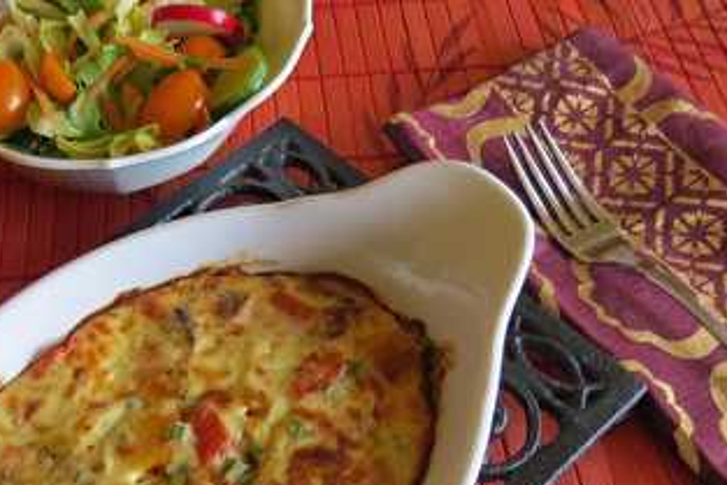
Query: Find the depth of the fork tine seen at <533, 191>. Measure in cm.
Result: 49.7
Query: Find the depth of the surface at <660, 358>. Measure in cm.
Result: 45.7
Query: Find the depth of the surface at <128, 409>. Measure in cm.
Result: 43.6
Query: Find the depth of the surface at <679, 439>. Measure in cm.
Result: 44.3
Query: Find the depth of the surface at <319, 233>. Measure in cm.
Result: 44.6
